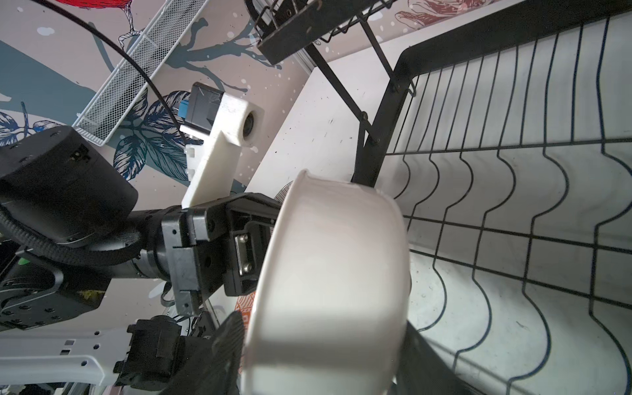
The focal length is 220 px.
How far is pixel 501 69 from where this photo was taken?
0.280m

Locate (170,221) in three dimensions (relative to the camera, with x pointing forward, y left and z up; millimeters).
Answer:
(138, 89, -16)

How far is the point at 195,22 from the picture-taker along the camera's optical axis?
1.926 feet

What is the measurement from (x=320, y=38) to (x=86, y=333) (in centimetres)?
46.7

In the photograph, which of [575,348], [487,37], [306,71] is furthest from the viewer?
[306,71]

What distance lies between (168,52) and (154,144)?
0.209 m

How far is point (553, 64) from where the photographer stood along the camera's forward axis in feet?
0.790

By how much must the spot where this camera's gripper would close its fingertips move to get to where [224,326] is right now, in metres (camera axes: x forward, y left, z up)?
(-0.012, 0.032, 0.005)

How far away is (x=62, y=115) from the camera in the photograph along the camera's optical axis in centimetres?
46.5

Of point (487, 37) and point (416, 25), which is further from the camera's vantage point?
point (416, 25)

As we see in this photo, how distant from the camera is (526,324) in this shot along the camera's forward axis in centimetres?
18.1

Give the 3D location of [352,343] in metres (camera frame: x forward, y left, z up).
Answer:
(0.072, -0.012, -0.045)

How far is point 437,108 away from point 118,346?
0.562 meters

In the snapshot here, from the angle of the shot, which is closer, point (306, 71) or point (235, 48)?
point (235, 48)

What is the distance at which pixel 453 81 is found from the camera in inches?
12.58

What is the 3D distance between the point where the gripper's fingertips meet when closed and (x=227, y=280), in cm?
9.3

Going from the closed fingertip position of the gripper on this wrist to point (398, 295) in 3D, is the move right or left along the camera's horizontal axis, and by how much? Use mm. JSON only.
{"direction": "right", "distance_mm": 31}

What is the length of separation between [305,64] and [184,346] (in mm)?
805

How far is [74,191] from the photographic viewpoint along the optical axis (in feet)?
0.461

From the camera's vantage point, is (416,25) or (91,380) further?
(416,25)

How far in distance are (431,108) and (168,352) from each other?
534 millimetres

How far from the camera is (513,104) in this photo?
0.248m

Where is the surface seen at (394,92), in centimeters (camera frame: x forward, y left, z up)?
(34.1, -12.2, 14.6)

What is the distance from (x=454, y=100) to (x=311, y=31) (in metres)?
0.256

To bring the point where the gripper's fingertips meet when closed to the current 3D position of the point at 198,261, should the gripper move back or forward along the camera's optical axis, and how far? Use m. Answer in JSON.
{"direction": "forward", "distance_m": 0.046}

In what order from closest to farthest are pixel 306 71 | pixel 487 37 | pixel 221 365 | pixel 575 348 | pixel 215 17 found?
1. pixel 221 365
2. pixel 575 348
3. pixel 487 37
4. pixel 215 17
5. pixel 306 71

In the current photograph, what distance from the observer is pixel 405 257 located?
87mm
